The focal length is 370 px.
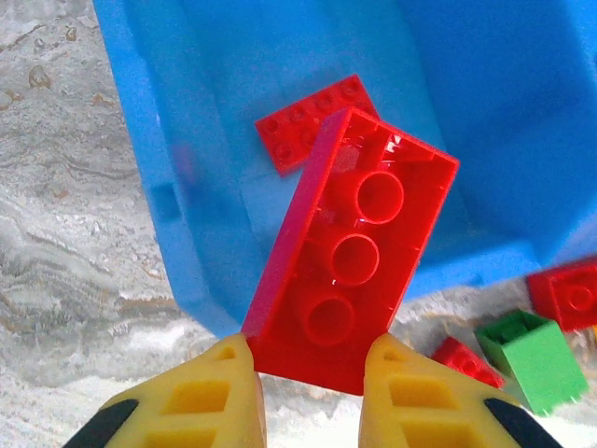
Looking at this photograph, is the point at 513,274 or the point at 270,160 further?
the point at 270,160

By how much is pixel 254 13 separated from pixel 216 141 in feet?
0.294

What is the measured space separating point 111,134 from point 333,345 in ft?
0.674

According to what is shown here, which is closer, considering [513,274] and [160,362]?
[513,274]

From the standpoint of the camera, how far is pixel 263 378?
3.22 inches

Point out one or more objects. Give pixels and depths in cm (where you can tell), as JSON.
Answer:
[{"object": "long red studded plastic brick", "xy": [354, 252], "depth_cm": 9.0}, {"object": "thin red plate", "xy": [312, 121]}]

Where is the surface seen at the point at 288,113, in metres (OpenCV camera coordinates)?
(-0.008, -0.062, 0.203)

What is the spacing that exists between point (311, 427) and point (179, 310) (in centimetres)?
10.5

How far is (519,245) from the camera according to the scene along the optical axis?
0.535 ft

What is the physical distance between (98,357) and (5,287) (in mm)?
73

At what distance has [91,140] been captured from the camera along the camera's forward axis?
22.6cm

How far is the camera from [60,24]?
0.753 feet

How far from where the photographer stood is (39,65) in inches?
8.99

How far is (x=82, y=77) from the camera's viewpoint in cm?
22.8

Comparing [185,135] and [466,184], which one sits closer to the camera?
[185,135]

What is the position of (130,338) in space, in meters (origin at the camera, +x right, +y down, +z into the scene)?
(-0.104, 0.069, 0.219)

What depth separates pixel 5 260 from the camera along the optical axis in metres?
0.223

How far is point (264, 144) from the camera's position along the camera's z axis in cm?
20.2
